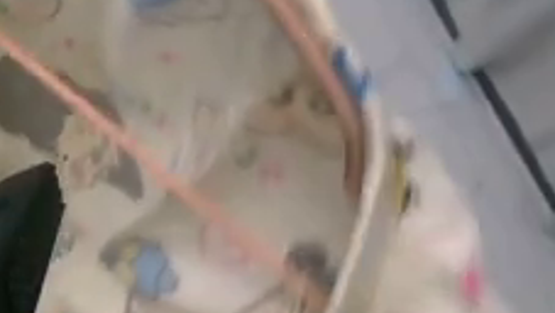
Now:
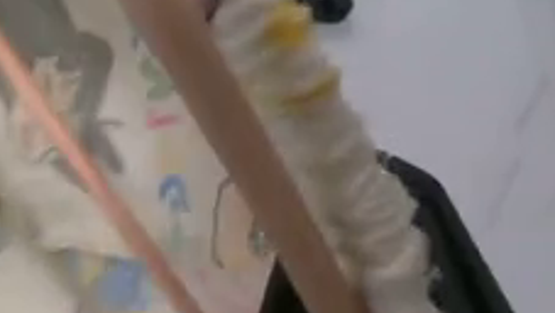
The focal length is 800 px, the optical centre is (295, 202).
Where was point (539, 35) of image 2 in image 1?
[464, 141]
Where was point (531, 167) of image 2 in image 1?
[489, 262]
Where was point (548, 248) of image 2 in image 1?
out of view
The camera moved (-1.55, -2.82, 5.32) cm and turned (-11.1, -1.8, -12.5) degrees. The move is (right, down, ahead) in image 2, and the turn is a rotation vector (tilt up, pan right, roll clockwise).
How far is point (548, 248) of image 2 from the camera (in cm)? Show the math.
Same point in image 1: out of view, so can't triangulate
Depth by eye ≈ 131.3 cm
